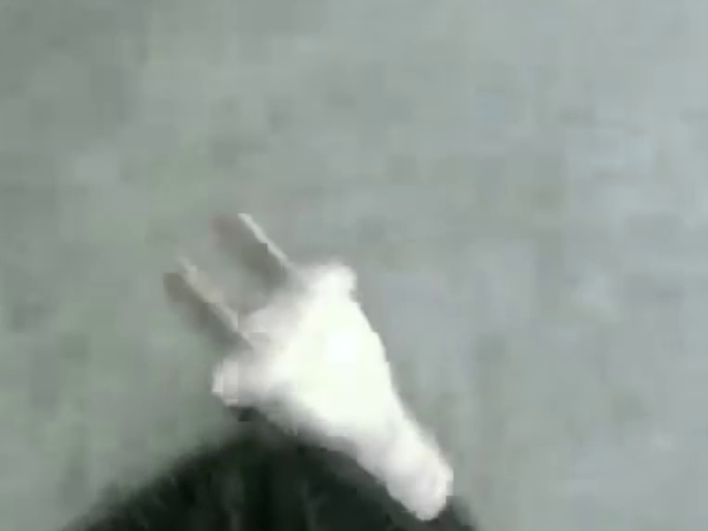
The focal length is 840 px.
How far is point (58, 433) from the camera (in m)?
0.099
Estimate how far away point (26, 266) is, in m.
0.098
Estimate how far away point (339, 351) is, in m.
0.112
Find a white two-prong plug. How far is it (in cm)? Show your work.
Location: (309, 351)
Edges: (283, 432), (358, 301)
Size in pixels = √((358 − 283)² + (432 − 301)²) = 151 px
Physical size ≈ 2.0 cm
Distance from the camera = focal length × physical size / size in pixels = 840 × 2.0 / 151 = 11.1 cm
